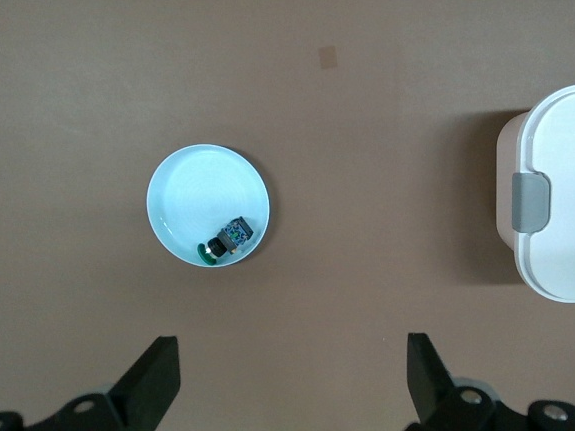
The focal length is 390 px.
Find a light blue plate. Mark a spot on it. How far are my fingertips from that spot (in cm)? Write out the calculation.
Where the fingertips would meet: pixel (295, 341), depth ≈ 16.4 cm
Light blue plate: pixel (204, 186), depth ≈ 58.1 cm
Ahead = object depth - fingertip depth = 58.1 - 16.4 = 41.7 cm
Right of the fingertips ≈ -16.3 cm
Down from the fingertips ≈ -7.5 cm
Distance = √(ahead² + right² + down²) = √(41.7² + (-16.3)² + (-7.5)²) = 45.4 cm
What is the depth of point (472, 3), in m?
0.52
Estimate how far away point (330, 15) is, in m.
0.53
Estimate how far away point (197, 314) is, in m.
0.62
